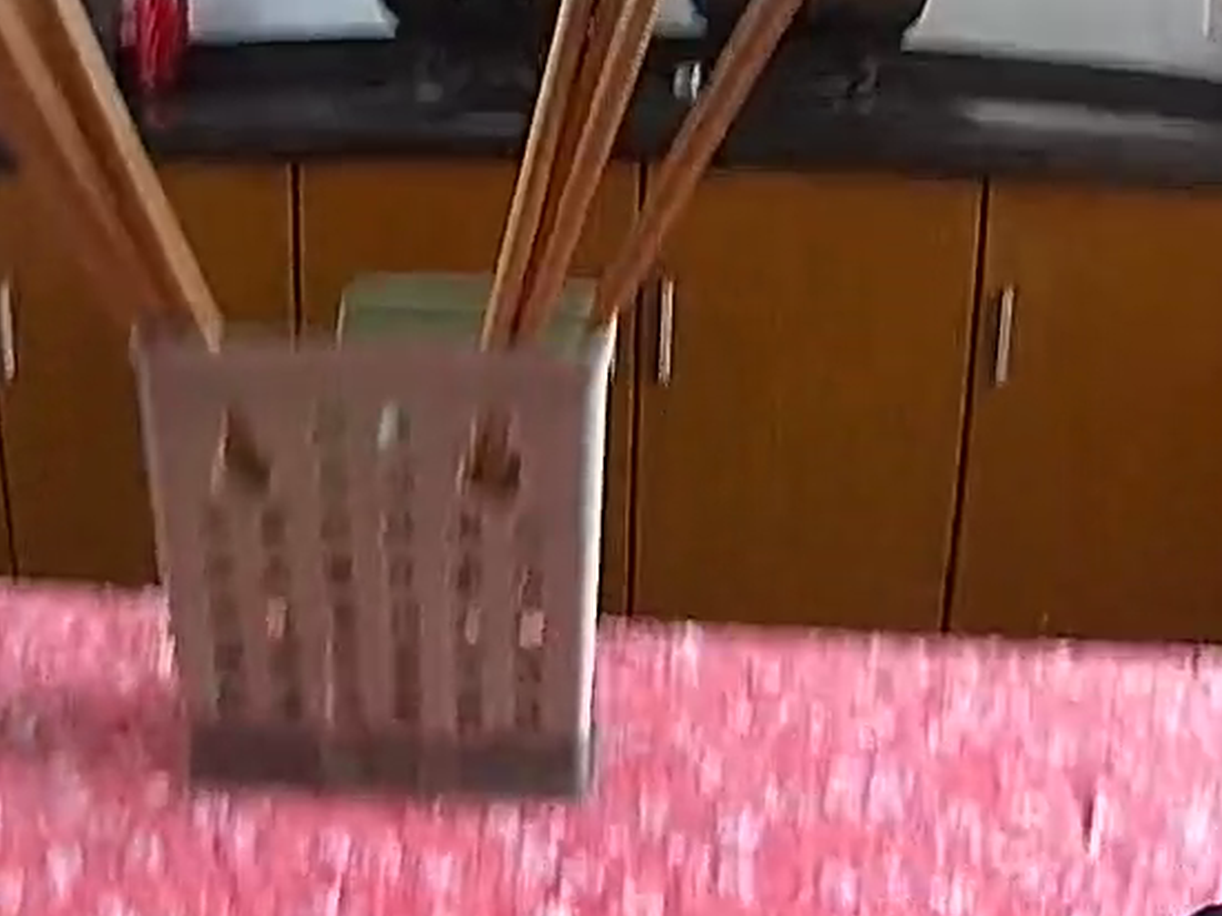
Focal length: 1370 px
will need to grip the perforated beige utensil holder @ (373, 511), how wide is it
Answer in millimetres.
roughly 127 millimetres

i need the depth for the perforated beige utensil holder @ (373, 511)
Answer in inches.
Looks like 14.8 inches.

